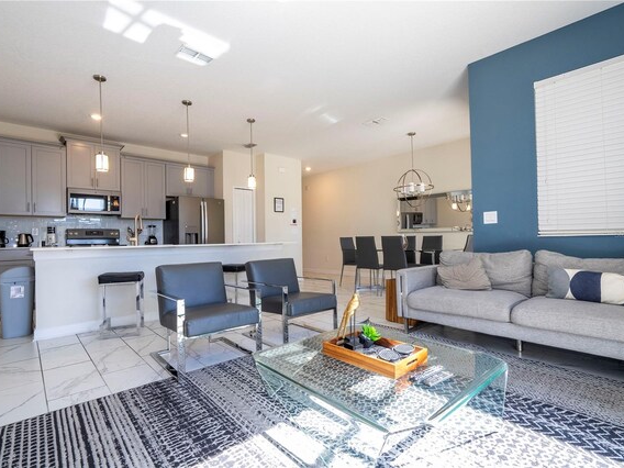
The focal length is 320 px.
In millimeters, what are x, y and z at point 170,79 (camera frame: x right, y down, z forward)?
(-1606, -1753, 3625)

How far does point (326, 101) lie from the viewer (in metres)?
4.40

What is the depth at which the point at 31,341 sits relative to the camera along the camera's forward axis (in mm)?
3203

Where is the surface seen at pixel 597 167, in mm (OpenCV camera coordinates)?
(2508, -585, 2930)

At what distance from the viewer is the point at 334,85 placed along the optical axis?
3.93m

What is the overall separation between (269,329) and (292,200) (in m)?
4.30

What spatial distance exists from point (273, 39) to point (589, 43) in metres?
2.82

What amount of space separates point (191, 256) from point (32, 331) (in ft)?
6.07

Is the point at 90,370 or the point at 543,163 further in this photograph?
the point at 543,163

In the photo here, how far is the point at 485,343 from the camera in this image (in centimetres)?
301

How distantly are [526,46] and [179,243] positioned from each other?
5587 millimetres

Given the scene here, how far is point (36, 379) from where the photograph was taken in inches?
91.1

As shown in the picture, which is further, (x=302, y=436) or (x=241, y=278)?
(x=241, y=278)

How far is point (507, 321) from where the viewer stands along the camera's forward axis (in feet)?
8.54

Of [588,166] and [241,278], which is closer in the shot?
[588,166]

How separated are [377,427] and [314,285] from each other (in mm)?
5708

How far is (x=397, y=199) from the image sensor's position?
24.3 feet

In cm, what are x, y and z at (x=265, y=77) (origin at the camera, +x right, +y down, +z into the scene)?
(-53, -178, 366)

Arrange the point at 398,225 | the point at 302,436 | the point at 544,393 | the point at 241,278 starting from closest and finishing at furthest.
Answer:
the point at 302,436 → the point at 544,393 → the point at 241,278 → the point at 398,225

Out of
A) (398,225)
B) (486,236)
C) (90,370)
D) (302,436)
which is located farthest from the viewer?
(398,225)

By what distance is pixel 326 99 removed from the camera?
4.33 metres

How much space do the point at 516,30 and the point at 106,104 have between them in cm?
476

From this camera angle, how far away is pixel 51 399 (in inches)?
79.7
